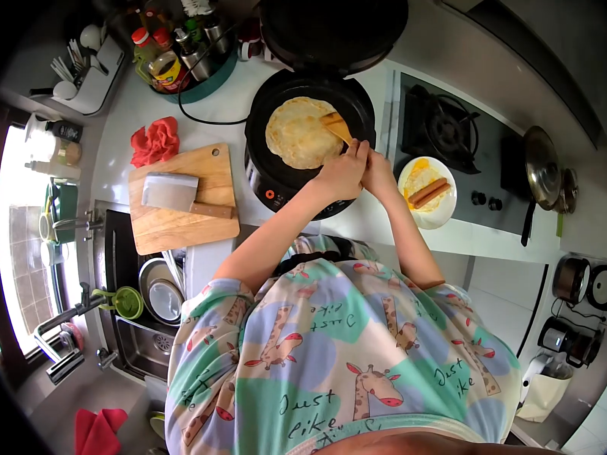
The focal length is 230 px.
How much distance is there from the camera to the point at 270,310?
0.262 meters

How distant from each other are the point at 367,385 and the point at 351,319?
85 millimetres

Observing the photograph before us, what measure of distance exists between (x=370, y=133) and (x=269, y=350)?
1.702 ft

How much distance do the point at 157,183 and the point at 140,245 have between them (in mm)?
193

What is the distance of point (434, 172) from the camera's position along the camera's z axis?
585 millimetres

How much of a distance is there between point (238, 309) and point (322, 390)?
0.561 ft

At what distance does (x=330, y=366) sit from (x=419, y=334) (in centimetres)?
10.6

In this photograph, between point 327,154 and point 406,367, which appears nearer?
point 406,367

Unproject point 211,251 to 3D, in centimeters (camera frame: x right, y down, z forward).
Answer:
(-25.4, 6.6, 61.0)

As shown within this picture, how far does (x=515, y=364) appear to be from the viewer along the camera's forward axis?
0.139 m

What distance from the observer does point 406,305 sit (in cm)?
25.6

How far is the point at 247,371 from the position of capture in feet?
0.594

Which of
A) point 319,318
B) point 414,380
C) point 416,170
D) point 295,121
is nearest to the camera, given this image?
point 414,380

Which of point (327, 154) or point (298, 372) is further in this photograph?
point (327, 154)

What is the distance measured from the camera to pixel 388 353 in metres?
0.192

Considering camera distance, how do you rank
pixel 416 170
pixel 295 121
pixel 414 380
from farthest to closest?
pixel 416 170, pixel 295 121, pixel 414 380

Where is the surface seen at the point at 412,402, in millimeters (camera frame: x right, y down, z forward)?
(87, 151, 141)

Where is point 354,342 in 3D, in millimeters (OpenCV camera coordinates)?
(49, 118, 215)

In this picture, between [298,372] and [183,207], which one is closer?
[298,372]

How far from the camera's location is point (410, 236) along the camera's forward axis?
0.397m

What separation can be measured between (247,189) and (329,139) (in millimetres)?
243

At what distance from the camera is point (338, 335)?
0.224 meters

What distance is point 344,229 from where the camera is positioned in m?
0.614
